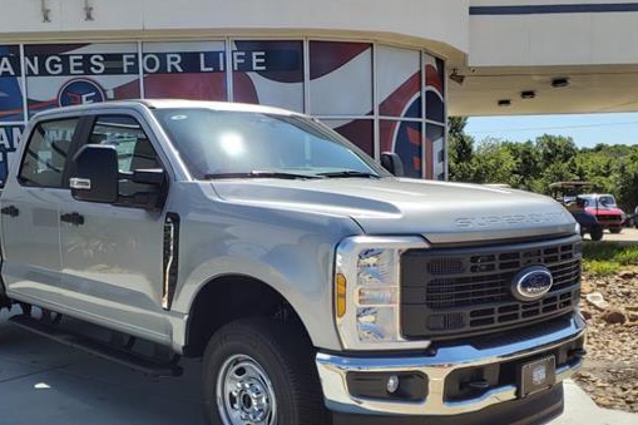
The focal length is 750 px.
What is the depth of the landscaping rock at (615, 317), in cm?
787.9
